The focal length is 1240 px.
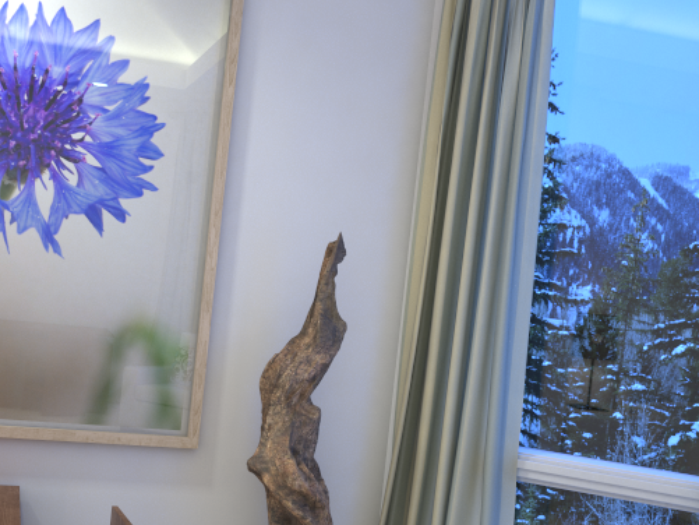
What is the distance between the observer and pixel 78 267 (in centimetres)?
346

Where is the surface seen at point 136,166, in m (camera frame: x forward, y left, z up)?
(3.49, 0.59, 0.27)

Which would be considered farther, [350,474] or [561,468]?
[350,474]

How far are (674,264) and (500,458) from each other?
735 millimetres

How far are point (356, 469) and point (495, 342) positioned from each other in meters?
0.59

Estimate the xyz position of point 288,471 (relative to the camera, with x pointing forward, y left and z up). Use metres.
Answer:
(3.32, 0.16, -0.56)

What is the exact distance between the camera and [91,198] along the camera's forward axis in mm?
3462

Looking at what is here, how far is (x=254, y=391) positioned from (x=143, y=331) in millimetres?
368

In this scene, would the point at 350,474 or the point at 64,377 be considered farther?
the point at 350,474

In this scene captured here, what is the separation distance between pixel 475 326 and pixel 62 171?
1.22 metres

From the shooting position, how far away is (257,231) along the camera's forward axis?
11.8ft

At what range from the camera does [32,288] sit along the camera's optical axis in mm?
3427

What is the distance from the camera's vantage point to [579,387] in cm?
352

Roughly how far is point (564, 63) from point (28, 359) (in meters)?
1.74

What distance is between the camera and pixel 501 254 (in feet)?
11.6

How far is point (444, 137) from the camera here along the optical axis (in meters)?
3.61

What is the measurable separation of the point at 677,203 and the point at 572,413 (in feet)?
2.19

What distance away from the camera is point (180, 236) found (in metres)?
3.53

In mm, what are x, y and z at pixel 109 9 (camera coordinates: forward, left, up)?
(3464, 658, 695)

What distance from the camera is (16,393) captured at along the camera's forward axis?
3421 millimetres
